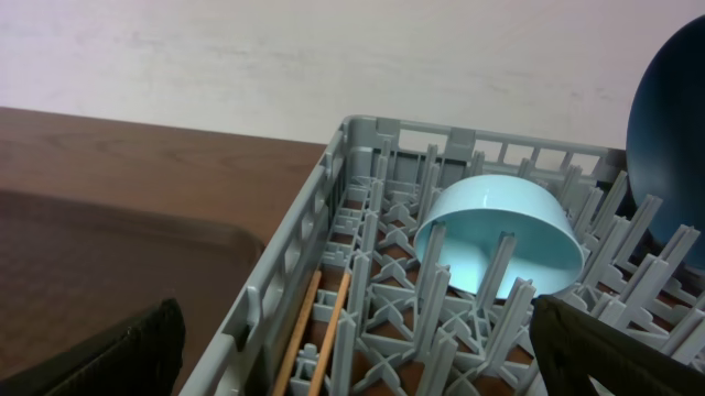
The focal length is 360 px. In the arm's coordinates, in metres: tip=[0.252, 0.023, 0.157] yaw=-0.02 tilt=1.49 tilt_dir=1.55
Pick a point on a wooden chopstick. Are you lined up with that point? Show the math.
Wooden chopstick: pixel (300, 328)
Spot straight below the gripper: below the picture
Gap right in the picture: about -0.030 m
Gap up in the picture: about 0.120 m
Picture right, in the arm's axes = (cos(yaw), sin(yaw)) = (cos(-0.02), sin(-0.02)) = (1.000, -0.020)
Picture up, in the arm's axes = (-sin(yaw), cos(yaw)) = (0.020, 1.000)
Move = gap right * picture right + gap up * picture up = -0.030 * (1.000, -0.020) + 0.120 * (0.020, 1.000) = (-0.028, 0.121) m
Target = tip + move = (0.252, 0.023) + (-0.028, 0.121) = (0.224, 0.144) m
Length of the move = sqrt((-0.028)^2 + 0.121^2) = 0.124 m
Lined up (within 0.02 m)? 0.124 >= 0.02, so no
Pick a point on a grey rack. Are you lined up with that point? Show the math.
Grey rack: pixel (380, 165)
Spot straight below the gripper: below the picture
Gap right in the picture: about 0.041 m
Gap up in the picture: about 0.347 m
Picture right, in the arm's axes = (cos(yaw), sin(yaw)) = (cos(-0.02), sin(-0.02)) = (1.000, -0.020)
Picture up, in the arm's axes = (-sin(yaw), cos(yaw)) = (0.020, 1.000)
Move = gap right * picture right + gap up * picture up = 0.041 * (1.000, -0.020) + 0.347 * (0.020, 1.000) = (0.048, 0.346) m
Target = tip + move = (0.252, 0.023) + (0.048, 0.346) = (0.300, 0.369) m
Length of the move = sqrt(0.048^2 + 0.346^2) = 0.349 m
Lined up (within 0.02 m)? 0.349 >= 0.02, so no
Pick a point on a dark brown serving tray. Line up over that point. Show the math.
Dark brown serving tray: pixel (96, 260)
Spot straight below the gripper: below the picture
Gap right in the picture: about -0.236 m
Gap up in the picture: about 0.197 m
Picture right, in the arm's axes = (cos(yaw), sin(yaw)) = (cos(-0.02), sin(-0.02)) = (1.000, -0.020)
Picture up, in the arm's axes = (-sin(yaw), cos(yaw)) = (0.020, 1.000)
Move = gap right * picture right + gap up * picture up = -0.236 * (1.000, -0.020) + 0.197 * (0.020, 1.000) = (-0.232, 0.202) m
Target = tip + move = (0.252, 0.023) + (-0.232, 0.202) = (0.020, 0.225) m
Length of the move = sqrt((-0.232)^2 + 0.202^2) = 0.308 m
Already lined up (within 0.02 m)? 0.308 >= 0.02, so no
